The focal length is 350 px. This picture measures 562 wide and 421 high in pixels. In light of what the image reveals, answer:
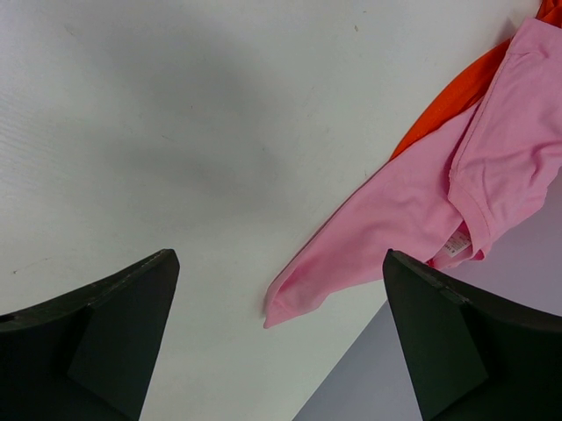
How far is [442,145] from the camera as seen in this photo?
322mm

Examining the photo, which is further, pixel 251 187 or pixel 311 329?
pixel 311 329

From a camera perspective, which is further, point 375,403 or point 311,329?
point 375,403

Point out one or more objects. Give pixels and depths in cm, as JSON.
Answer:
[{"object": "pale pink t-shirt", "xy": [439, 193], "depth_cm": 34.2}]

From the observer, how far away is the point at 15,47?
0.16 m

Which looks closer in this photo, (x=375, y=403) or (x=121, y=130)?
(x=121, y=130)

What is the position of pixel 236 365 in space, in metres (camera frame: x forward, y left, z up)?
(0.357, 0.043, -0.162)

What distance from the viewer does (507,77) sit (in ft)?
0.95

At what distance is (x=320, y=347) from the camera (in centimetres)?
42.3

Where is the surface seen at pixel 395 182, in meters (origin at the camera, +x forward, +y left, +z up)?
(0.322, -0.109, 0.024)

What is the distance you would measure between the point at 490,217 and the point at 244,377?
301 mm

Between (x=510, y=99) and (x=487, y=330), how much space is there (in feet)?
0.97

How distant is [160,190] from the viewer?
22.3 cm

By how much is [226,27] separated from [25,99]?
110mm

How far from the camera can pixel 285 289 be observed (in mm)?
314

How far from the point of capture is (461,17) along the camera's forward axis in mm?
275

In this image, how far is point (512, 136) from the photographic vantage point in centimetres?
30.7

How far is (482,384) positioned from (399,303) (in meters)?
0.05
